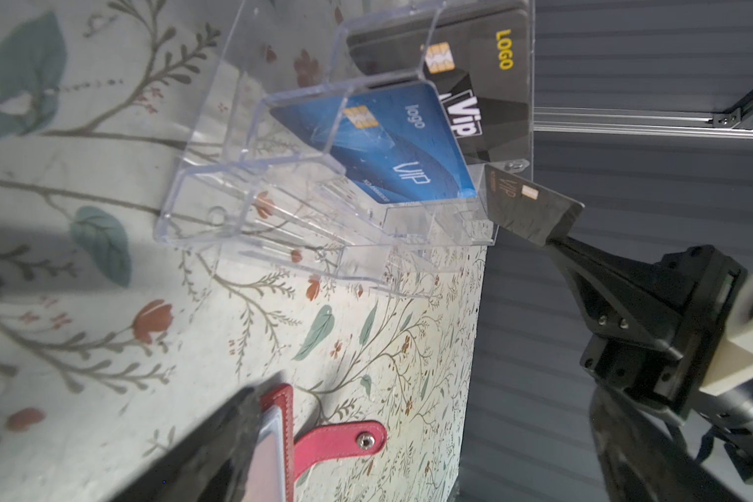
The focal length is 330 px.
When rendering a z-buffer whose values increase with distance from the camera, which has the smaller value, the black VIP credit card near (530, 210) or the blue card near (395, 147)?

the blue card

If the blue card near (395, 147) is dragged toward the black VIP credit card near (530, 210), which side of the blue card near (395, 147) trails, left or right?

left

Sweeping the gripper from the image's left edge toward its right edge, which object does it meet first, the black VIP credit card near (530, 210) or the blue card near (395, 147)?

the blue card

